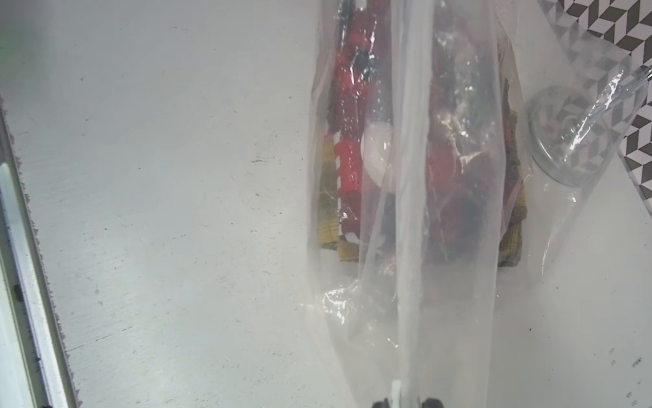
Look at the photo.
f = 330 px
Camera-to-spot at (6,389) range (centimetres)? 27.4 centimeters
Camera-to-spot at (177,295) range (centimetres)? 31.1 centimeters
Camera-to-spot at (632,181) range (centimetres)? 44.5 centimeters
Camera-to-spot at (9,75) range (centimetres)? 35.1 centimeters
Camera-to-spot at (11,339) range (centimetres)? 28.6 centimeters
Camera-to-spot at (25,260) range (centimetres)? 30.5 centimeters
Distance from the spot at (11,339) to the spot at (177,295) (centimetres)? 11.5 centimeters
Could you tell me how far apart the spot at (25,260) and the spot at (6,389) really are (centimetres)? 9.2 centimeters
